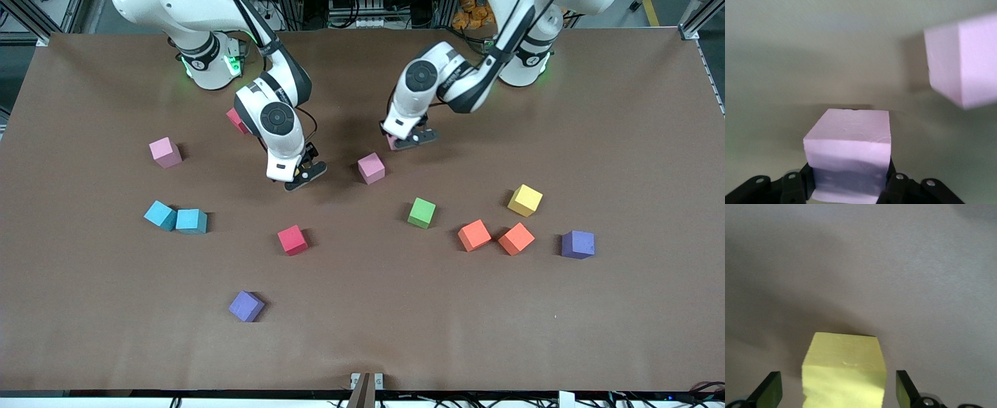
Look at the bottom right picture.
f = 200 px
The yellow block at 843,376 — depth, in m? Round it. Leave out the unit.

0.14

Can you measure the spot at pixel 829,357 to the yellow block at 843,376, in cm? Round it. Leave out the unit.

2

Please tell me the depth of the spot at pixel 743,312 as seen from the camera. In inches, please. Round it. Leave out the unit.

7

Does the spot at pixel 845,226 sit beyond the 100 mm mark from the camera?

yes

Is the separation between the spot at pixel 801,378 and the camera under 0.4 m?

yes

